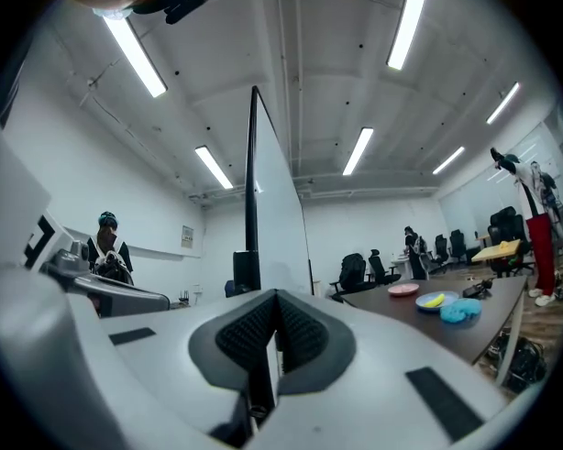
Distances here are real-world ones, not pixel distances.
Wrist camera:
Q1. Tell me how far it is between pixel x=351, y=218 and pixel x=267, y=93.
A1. 3.44 metres

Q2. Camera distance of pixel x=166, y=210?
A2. 2.56 metres

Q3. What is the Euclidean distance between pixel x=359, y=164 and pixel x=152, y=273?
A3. 5.72 metres

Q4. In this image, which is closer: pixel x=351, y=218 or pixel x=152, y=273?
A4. Pixel x=152, y=273

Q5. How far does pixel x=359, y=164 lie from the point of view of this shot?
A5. 3.46 metres

